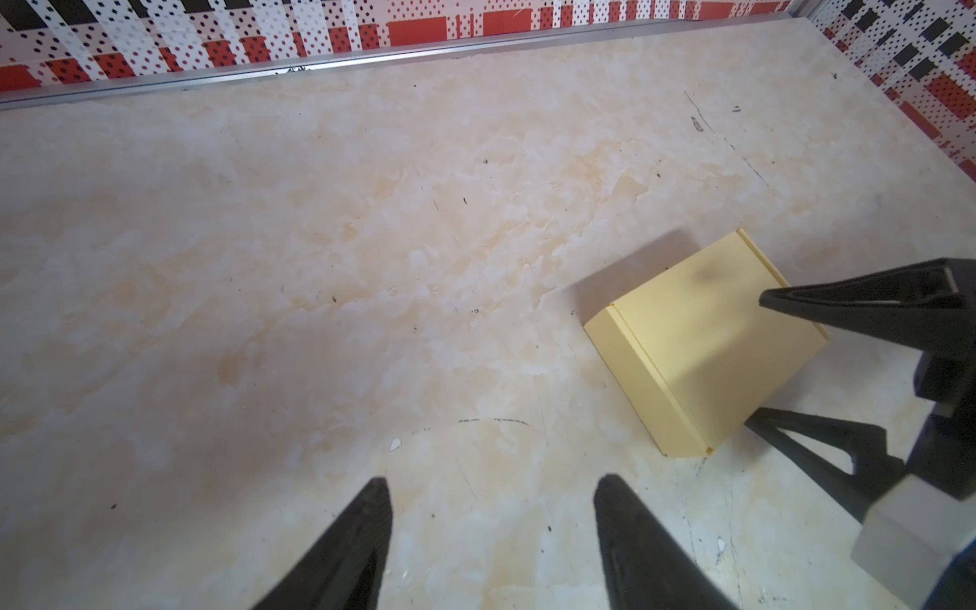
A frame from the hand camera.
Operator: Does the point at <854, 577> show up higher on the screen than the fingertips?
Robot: No
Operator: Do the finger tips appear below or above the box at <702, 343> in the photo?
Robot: Below
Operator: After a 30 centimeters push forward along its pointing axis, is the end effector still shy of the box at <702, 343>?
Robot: No
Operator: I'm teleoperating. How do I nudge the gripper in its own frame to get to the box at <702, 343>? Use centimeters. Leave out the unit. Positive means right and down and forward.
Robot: [14.4, 4.2, 13.5]
